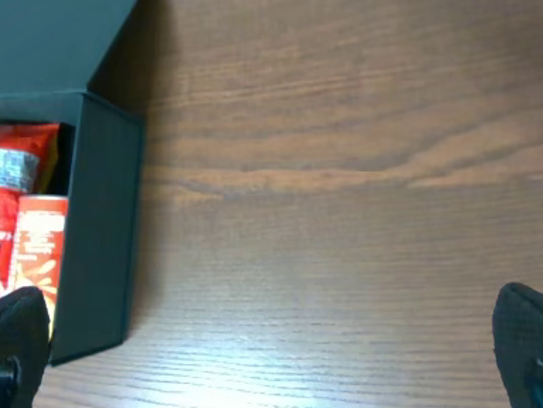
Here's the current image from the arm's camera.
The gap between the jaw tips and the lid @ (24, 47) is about 36.0 centimetres.
